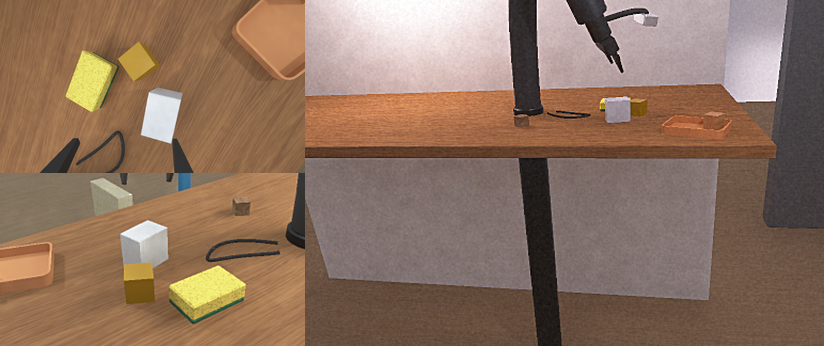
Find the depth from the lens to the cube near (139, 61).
8.2 inches

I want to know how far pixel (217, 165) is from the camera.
9.2 inches

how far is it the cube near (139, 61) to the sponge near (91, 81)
3.5 inches

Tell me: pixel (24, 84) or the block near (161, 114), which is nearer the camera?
The block near (161, 114)

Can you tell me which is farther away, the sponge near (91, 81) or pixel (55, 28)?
Pixel (55, 28)

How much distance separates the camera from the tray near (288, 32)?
7.5 inches

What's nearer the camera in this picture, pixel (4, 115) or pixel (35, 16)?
Pixel (35, 16)

